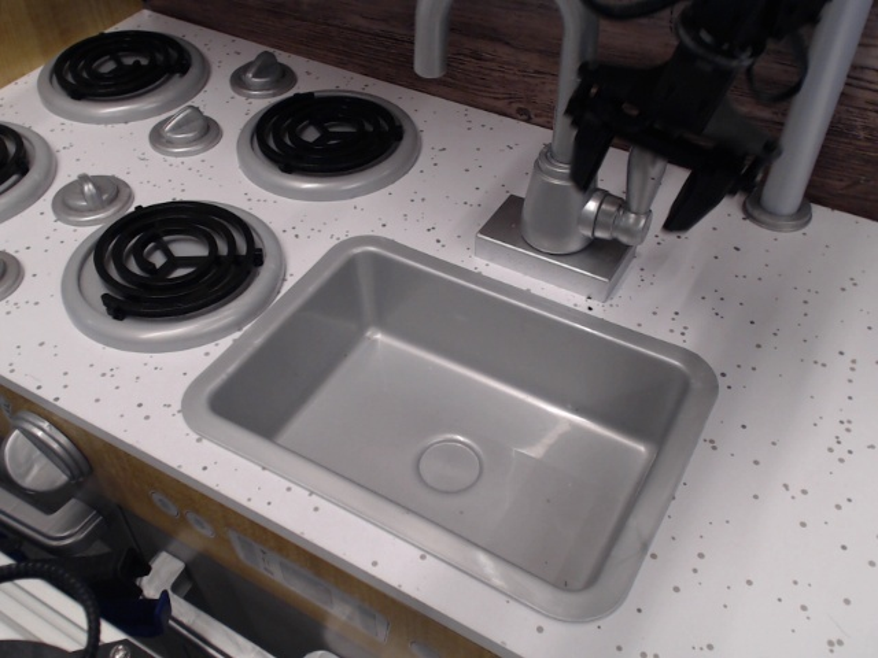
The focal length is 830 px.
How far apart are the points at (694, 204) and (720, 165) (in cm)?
2.6
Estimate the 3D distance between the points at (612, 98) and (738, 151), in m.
0.066
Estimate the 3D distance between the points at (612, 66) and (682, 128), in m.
0.047
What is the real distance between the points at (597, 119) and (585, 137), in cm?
1.2
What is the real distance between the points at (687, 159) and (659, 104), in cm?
3.8
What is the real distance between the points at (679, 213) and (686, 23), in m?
0.103
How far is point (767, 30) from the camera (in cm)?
34.3
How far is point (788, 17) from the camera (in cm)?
33.2
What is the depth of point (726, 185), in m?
0.403
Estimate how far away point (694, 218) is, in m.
0.428
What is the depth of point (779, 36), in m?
0.343
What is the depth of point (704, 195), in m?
0.413
